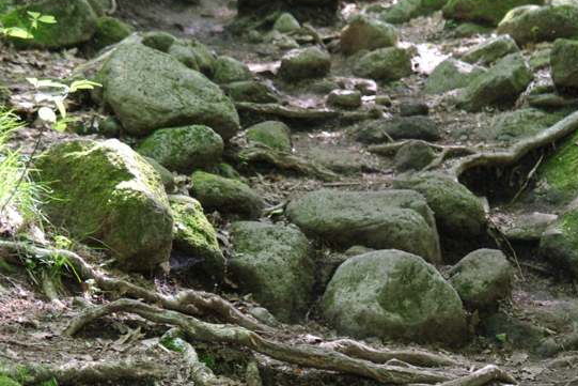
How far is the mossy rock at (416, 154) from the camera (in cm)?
835.0
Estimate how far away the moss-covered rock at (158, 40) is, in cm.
1210.0
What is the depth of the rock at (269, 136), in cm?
990.8
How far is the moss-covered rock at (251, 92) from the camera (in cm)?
960.0
